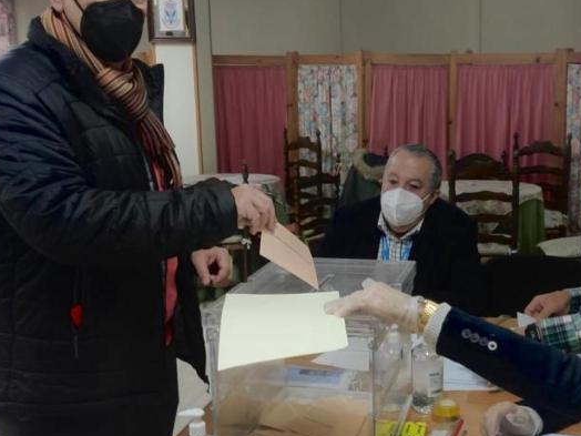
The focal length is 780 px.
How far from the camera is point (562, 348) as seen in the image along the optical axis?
1902 mm

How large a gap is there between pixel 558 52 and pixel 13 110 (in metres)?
4.84

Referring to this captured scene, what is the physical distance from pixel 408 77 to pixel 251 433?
186 inches

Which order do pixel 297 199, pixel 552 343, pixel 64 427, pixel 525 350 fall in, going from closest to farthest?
pixel 525 350 < pixel 64 427 < pixel 552 343 < pixel 297 199

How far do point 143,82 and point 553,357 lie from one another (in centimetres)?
100

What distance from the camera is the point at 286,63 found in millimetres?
6037

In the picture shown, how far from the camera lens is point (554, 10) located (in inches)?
263

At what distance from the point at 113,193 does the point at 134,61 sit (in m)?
0.47

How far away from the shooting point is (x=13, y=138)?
137 cm

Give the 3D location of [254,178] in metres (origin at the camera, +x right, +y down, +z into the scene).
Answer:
(-0.24, -0.27, 5.27)

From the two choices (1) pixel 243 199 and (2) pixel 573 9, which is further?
(2) pixel 573 9

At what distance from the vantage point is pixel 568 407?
1265 millimetres

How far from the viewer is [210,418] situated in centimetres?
165

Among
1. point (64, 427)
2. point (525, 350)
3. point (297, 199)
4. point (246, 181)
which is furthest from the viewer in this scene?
point (297, 199)

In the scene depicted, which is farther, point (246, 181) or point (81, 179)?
point (246, 181)

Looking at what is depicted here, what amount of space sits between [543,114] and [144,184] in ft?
15.3

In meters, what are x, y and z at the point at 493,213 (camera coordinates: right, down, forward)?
(1.36, -0.03, 5.13)

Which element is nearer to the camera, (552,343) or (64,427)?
(64,427)

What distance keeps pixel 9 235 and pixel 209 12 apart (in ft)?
15.7

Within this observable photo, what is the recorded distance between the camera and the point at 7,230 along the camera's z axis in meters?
1.45

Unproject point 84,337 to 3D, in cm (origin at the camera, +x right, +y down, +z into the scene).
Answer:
(-38, 22, 149)

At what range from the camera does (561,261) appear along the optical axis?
2.84 metres

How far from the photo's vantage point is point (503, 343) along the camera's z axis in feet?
4.16
